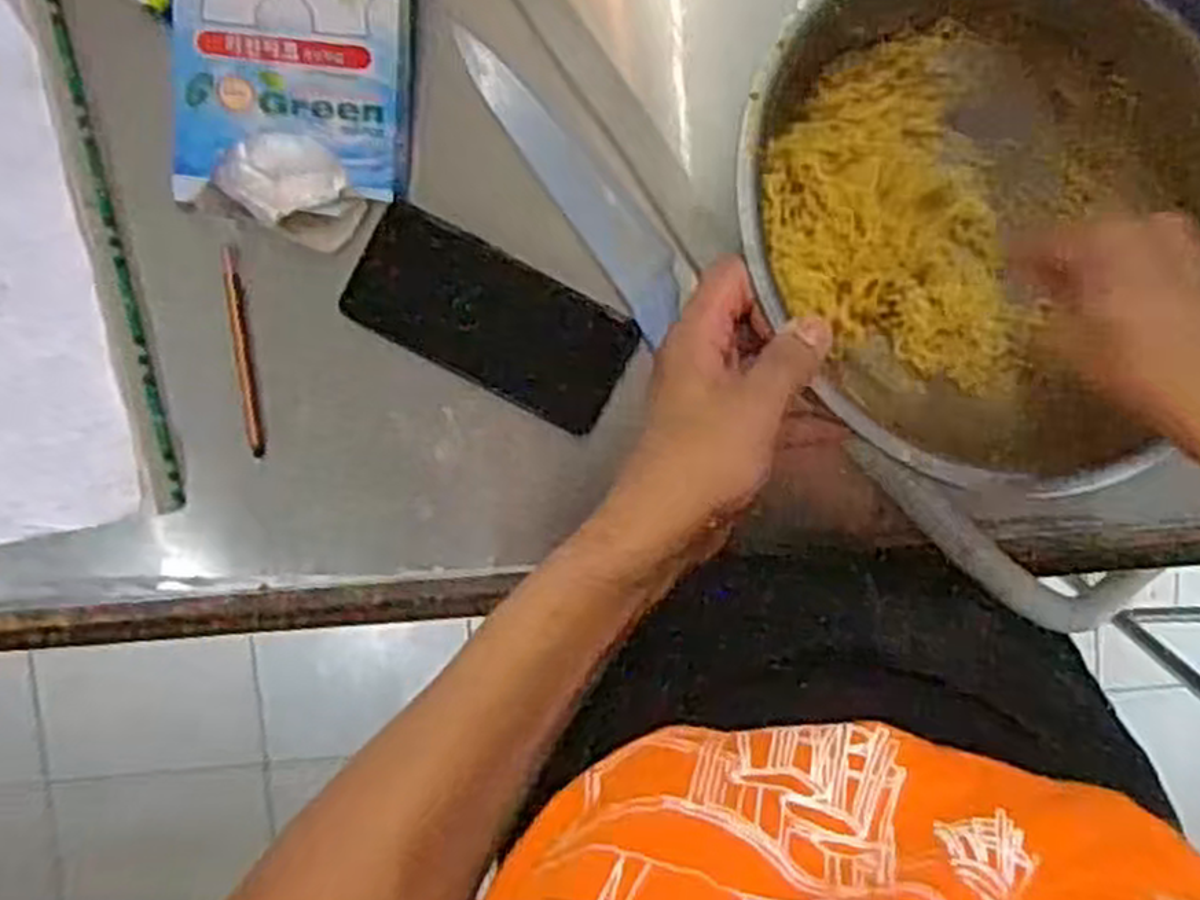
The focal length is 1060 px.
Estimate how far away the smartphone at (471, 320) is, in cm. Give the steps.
Edges: (361, 251), (619, 383)
Physical span across the line of sight ≈ 16.8 cm
Span in the image = √((619 - 361)² + (383 - 251)²) = 290 px
Distance = focal length × physical span / span in the image = 1060 × 16.8 / 290 = 61.4 cm
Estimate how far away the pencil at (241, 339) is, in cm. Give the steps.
Edges: (228, 244), (259, 459)
Physical span across the line of sight ≈ 12.4 cm
Span in the image = √((259 - 228)² + (459 - 244)²) = 217 px
Distance = focal length × physical span / span in the image = 1060 × 12.4 / 217 = 60.6 cm
